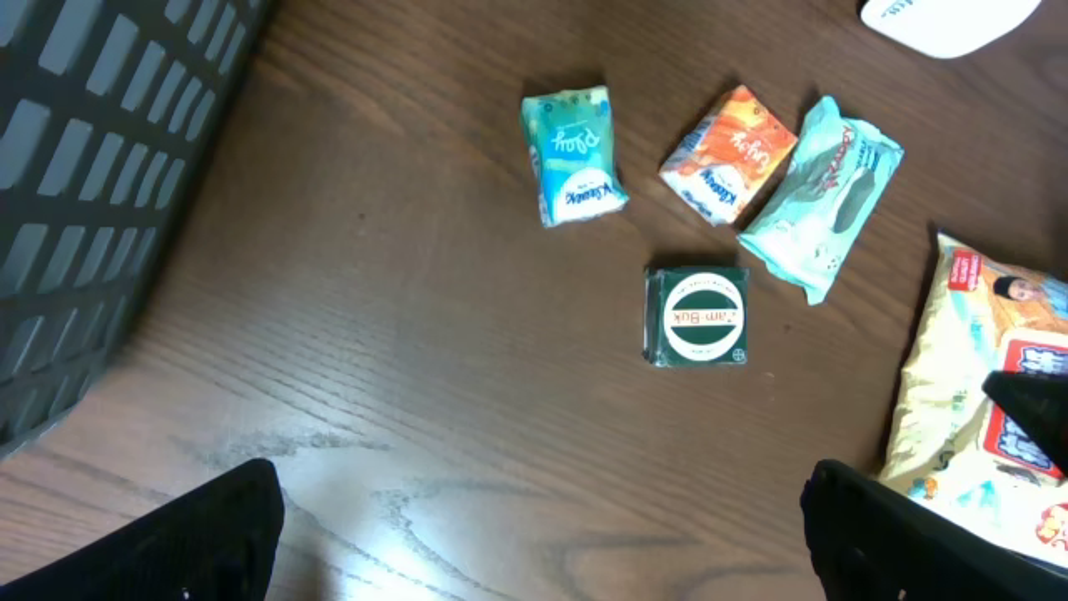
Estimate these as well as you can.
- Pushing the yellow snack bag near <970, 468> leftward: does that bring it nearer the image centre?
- yes
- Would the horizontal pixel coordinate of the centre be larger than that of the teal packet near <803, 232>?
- no
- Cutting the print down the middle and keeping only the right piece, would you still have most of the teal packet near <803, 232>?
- yes
